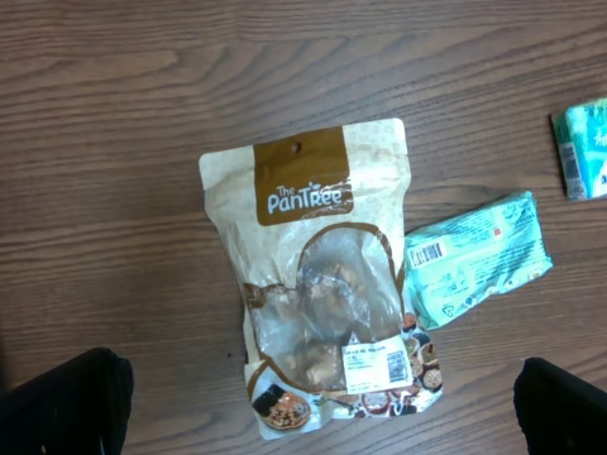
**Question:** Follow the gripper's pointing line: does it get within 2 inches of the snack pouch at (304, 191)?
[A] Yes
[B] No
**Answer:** A

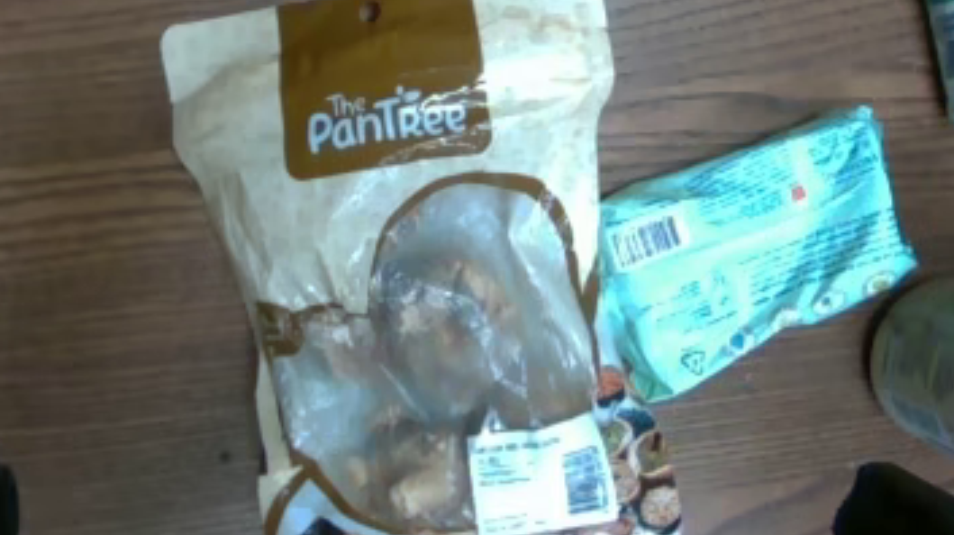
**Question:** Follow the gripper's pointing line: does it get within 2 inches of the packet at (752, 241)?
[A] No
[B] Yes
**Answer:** A

